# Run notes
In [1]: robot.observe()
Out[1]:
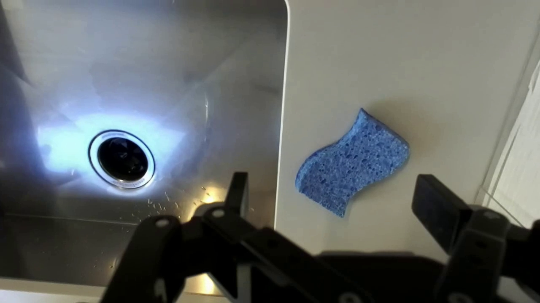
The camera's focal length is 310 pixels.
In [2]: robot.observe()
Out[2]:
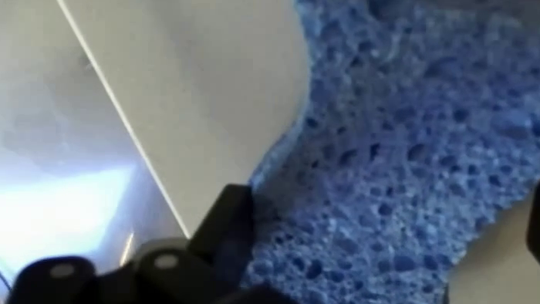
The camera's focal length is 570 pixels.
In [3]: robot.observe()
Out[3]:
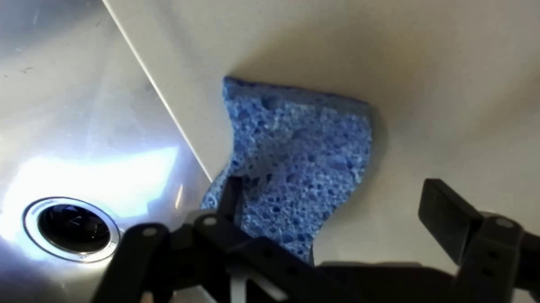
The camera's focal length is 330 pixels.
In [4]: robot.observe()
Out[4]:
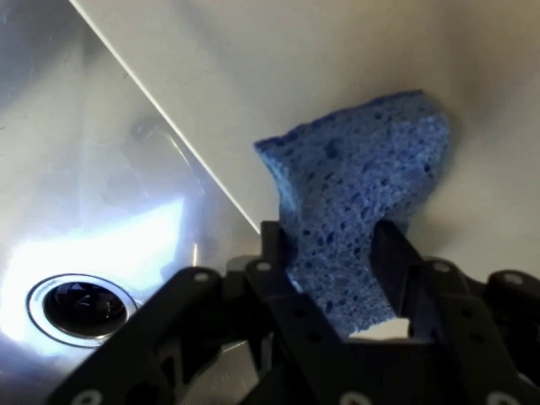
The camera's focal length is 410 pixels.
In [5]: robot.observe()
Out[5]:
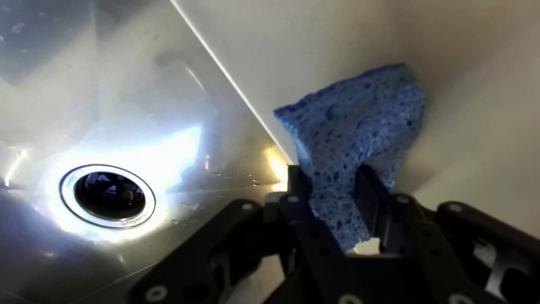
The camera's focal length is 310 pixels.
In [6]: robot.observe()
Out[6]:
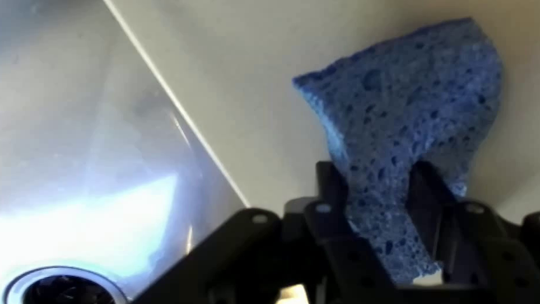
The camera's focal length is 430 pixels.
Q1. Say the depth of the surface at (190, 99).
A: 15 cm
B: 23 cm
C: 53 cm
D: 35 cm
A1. A

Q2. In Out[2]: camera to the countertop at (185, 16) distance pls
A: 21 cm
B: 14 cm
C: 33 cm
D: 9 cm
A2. B

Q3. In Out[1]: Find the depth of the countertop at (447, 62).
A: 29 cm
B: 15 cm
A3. A

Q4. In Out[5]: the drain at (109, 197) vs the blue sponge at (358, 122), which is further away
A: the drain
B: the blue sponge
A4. A

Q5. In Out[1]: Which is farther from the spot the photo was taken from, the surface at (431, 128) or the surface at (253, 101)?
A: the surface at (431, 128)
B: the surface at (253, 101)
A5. B

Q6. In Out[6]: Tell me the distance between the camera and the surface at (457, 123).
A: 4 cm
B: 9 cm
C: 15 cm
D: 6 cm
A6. C

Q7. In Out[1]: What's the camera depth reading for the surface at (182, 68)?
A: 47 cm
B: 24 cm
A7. A

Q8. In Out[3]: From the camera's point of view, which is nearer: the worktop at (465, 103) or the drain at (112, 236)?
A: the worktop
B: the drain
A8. A

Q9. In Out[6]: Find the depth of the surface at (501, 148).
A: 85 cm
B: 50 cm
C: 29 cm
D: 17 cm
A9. D

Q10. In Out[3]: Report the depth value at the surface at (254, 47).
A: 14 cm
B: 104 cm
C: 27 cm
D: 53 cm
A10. A

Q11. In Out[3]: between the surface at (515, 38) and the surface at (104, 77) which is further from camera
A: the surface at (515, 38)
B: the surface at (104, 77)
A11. B

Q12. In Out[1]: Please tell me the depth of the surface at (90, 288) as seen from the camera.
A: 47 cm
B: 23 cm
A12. A

